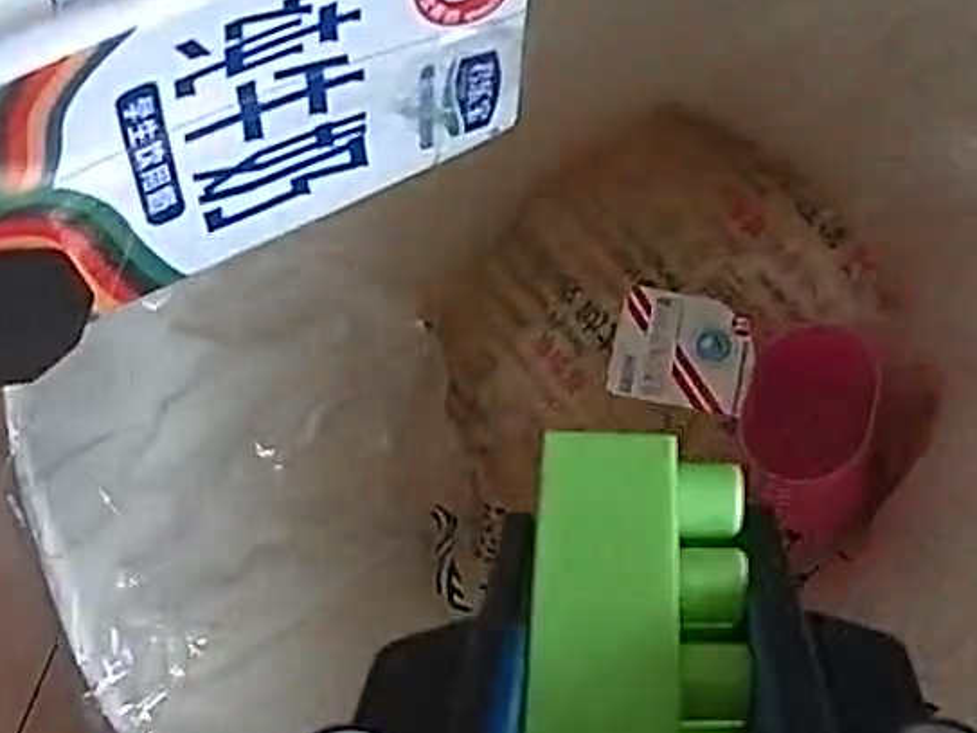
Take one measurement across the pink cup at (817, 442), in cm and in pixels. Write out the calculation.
Actual span ≈ 5.2 cm
Edges: (739, 436), (877, 447)
Span in pixels = √((877 − 739)² + (447 − 436)²) = 138 px
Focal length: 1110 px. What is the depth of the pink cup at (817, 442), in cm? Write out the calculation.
Depth = focal length × actual span ÷ span in pixels = 1110 × 5.2 ÷ 138 = 41.8 cm
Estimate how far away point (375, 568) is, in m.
0.305
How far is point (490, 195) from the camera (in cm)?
41.0
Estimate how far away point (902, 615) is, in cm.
30.0
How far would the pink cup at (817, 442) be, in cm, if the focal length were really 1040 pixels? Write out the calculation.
Depth = focal length × actual span ÷ span in pixels = 1040 × 5.2 ÷ 138 = 39.2 cm
